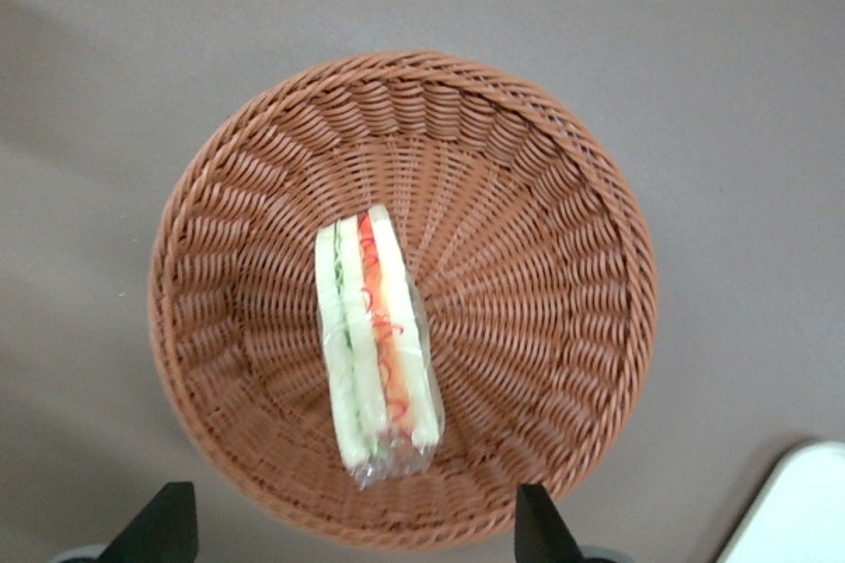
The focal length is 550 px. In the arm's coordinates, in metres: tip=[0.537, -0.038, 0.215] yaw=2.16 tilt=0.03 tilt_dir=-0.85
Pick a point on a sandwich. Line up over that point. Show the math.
Sandwich: at (376, 345)
Spot straight below the gripper: (379, 392)
Error right in the picture ≈ -0.001 m
Error up in the picture ≈ 0.020 m
Picture right, in the arm's axes = (cos(yaw), sin(yaw)) = (cos(2.16), sin(2.16)) = (-0.556, 0.831)
Picture up, in the arm's axes = (-sin(yaw), cos(yaw)) = (-0.831, -0.556)
Move = error right × picture right + error up × picture up = -0.001 × (-0.556, 0.831) + 0.020 × (-0.831, -0.556) = (-0.016, -0.012) m
Goal = tip + move = (0.537, -0.038) + (-0.016, -0.012) = (0.521, -0.050) m
Distance to move = √((-0.016)² + (-0.012)²) = 0.02000 m
Lined up to begin with (within 0.02 m)? 0.02000 ≥ 0.02, so no
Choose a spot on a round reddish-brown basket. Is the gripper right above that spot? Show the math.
Round reddish-brown basket: at (537, 297)
Spot straight below the gripper: (379, 392)
Error right in the picture ≈ 0.097 m
Error up in the picture ≈ 0.032 m
Picture right, in the arm's axes = (cos(yaw), sin(yaw)) = (cos(2.16), sin(2.16)) = (-0.556, 0.831)
Picture up, in the arm's axes = (-sin(yaw), cos(yaw)) = (-0.831, -0.556)
Move = error right × picture right + error up × picture up = 0.097 × (-0.556, 0.831) + 0.032 × (-0.831, -0.556) = (-0.081, 0.063) m
Goal = tip + move = (0.537, -0.038) + (-0.081, 0.063) = (0.456, 0.025) m
Distance to move = √((-0.081)² + 0.063²) = 0.103 m
Lined up (within 0.02 m)? 0.103 ≥ 0.02, so no
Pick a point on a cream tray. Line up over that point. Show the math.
Cream tray: at (796, 537)
Spot straight below the gripper: (379, 392)
Error right in the picture ≈ 0.296 m
Error up in the picture ≈ -0.146 m
Picture right, in the arm's axes = (cos(yaw), sin(yaw)) = (cos(2.16), sin(2.16)) = (-0.556, 0.831)
Picture up, in the arm's axes = (-sin(yaw), cos(yaw)) = (-0.831, -0.556)
Move = error right × picture right + error up × picture up = 0.296 × (-0.556, 0.831) + (-0.146) × (-0.831, -0.556) = (-0.043, 0.327) m
Goal = tip + move = (0.537, -0.038) + (-0.043, 0.327) = (0.494, 0.289) m
Distance to move = √((-0.043)² + 0.327²) = 0.330 m
Lined up to begin with (within 0.02 m)? 0.330 ≥ 0.02, so no
